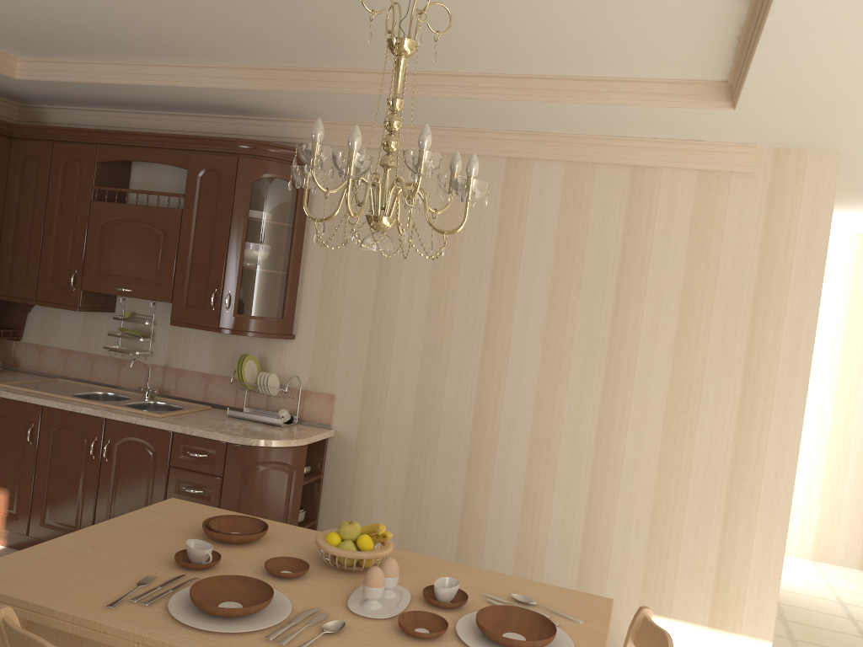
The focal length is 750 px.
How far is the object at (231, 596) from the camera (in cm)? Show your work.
Edge pixels: (189, 594), (273, 594)
Actual span ≈ 21.0 cm
Span in pixels = 273 - 189 = 84 px
Depth = focal length × actual span / span in pixels = 750 × 21.0 / 84 = 187.5 cm
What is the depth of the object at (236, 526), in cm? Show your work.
Edge pixels: (205, 526), (267, 528)
Actual span ≈ 19.7 cm
Span in pixels = √((267 - 205)² + (528 - 526)²) = 62 px
Depth = focal length × actual span / span in pixels = 750 × 19.7 / 62 = 238.3 cm
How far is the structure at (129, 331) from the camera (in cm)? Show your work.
Edge pixels: (122, 297), (130, 366)
Actual span ≈ 41.1 cm
Span in pixels = √((130 - 122)² + (366 - 297)²) = 69 px
Depth = focal length × actual span / span in pixels = 750 × 41.1 / 69 = 446.7 cm
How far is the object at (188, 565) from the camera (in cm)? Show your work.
Edge pixels: (174, 557), (220, 559)
Actual span ≈ 13.1 cm
Span in pixels = √((220 - 174)² + (559 - 557)²) = 46 px
Depth = focal length × actual span / span in pixels = 750 × 13.1 / 46 = 213.6 cm
